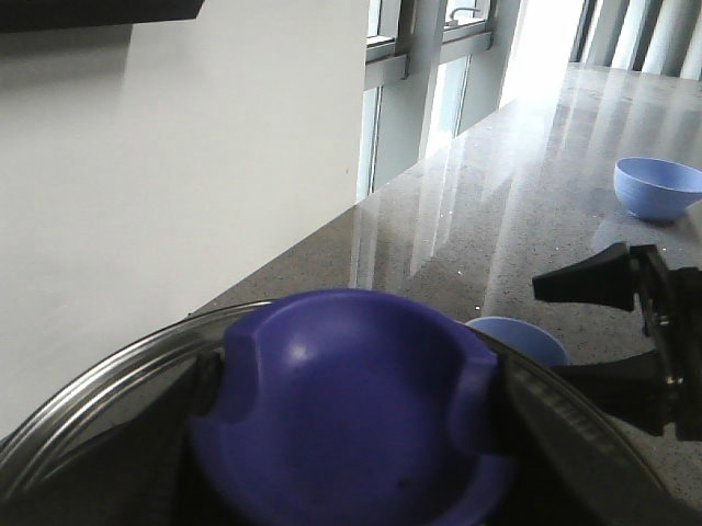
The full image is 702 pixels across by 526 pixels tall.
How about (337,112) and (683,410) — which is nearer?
(683,410)

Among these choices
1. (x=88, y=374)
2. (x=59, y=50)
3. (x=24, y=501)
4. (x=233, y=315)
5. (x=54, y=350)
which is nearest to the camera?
(x=24, y=501)

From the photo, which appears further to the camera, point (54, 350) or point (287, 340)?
point (54, 350)

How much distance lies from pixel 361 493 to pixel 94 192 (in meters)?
0.40

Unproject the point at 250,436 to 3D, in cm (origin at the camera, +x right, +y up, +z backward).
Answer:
(-1.8, -3.6, -9.9)

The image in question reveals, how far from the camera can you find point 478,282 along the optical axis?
2.230 ft

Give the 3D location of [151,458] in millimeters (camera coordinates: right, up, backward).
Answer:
(-33, -36, -89)

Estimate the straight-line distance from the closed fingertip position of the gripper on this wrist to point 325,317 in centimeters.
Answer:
1.8

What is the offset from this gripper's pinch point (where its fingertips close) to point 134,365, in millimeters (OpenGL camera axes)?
(-74, -10, -70)

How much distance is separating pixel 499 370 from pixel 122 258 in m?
0.43

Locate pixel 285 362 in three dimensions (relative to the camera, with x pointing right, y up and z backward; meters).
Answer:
(-0.014, -0.026, -0.114)

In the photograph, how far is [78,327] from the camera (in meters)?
0.45

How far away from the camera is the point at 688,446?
470mm

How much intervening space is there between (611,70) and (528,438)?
93.43 inches

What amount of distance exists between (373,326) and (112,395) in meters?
0.11

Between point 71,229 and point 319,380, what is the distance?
1.212 ft

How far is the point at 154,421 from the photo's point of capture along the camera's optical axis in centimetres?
8.9

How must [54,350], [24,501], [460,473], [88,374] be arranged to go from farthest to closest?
[54,350]
[88,374]
[460,473]
[24,501]

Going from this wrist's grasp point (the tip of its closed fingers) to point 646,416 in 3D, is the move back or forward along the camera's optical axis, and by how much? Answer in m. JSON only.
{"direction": "forward", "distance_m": 0.216}

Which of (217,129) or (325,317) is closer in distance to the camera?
(325,317)

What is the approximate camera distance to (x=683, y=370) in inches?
12.71

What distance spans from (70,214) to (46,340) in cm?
10.1

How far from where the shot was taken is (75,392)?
0.17m

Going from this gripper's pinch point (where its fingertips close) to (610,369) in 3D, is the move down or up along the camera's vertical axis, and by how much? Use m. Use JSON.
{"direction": "down", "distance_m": 0.047}

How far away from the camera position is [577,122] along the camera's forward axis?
139.1 cm

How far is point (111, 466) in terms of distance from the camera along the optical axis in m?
0.08

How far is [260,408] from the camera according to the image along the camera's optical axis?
0.10m
